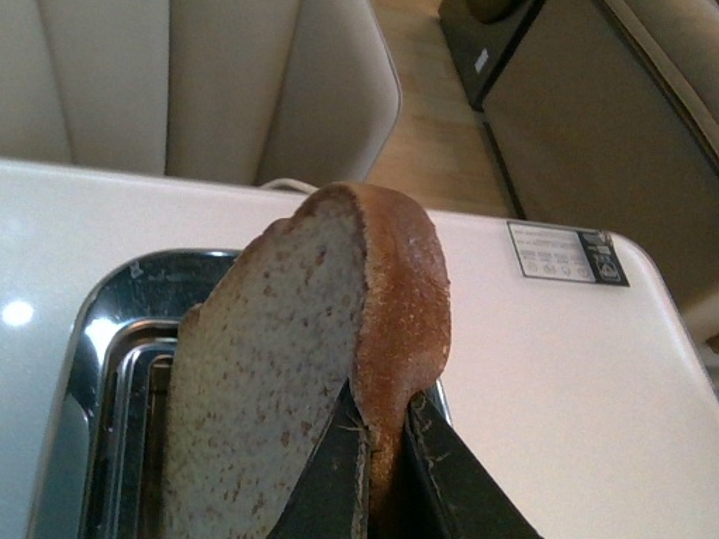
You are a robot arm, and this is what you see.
Estimate the real-world distance between the bread @ (279, 382) and the spot at (94, 71).
Answer:
589 millimeters
Estimate depth: the bread @ (279, 382).
Answer:
124 millimeters
From where this photo was taken, how far away is the spot at (559, 311)?
Answer:
565 millimeters
Along the viewing direction, how far away is the spot at (638, 476)?
Answer:
492 millimeters
So how far away from us is the spot at (417, 411) in this picture?
Answer:
87 millimeters
